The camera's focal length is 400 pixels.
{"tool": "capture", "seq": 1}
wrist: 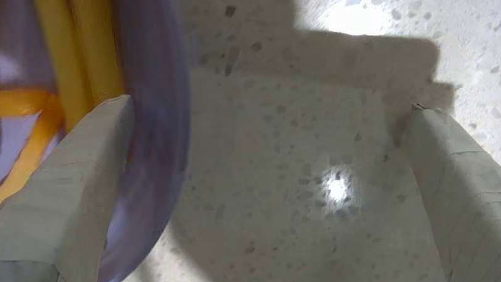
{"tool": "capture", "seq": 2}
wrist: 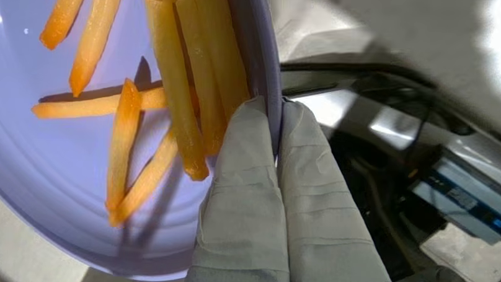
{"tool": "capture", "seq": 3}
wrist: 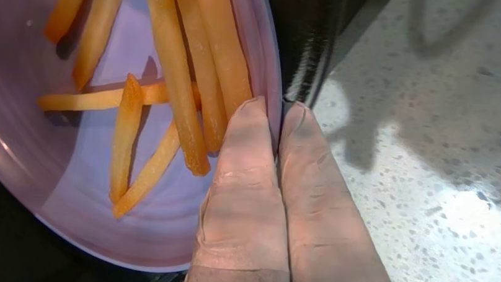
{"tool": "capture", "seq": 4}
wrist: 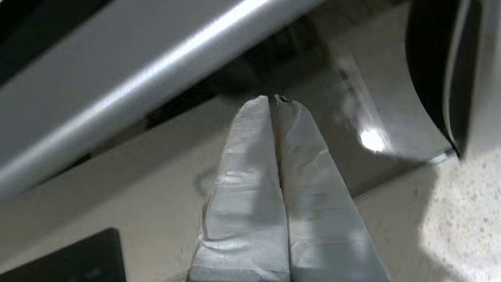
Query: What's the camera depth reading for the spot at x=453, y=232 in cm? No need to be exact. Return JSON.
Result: {"answer_cm": 30}
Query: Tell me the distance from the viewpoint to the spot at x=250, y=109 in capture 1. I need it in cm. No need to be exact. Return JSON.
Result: {"answer_cm": 13}
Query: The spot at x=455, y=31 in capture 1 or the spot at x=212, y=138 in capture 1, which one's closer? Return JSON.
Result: {"answer": "spot at x=455, y=31 in capture 1"}
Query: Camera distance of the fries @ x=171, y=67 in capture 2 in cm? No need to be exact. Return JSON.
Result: {"answer_cm": 13}
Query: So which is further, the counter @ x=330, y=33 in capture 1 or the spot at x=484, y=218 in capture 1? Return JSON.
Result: {"answer": "counter @ x=330, y=33 in capture 1"}
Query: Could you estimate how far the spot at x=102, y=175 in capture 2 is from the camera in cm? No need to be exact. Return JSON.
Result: {"answer_cm": 19}
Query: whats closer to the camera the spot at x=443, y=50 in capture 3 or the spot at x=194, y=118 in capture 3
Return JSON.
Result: {"answer": "spot at x=194, y=118 in capture 3"}
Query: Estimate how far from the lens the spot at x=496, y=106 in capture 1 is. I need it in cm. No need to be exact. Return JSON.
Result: {"answer_cm": 12}
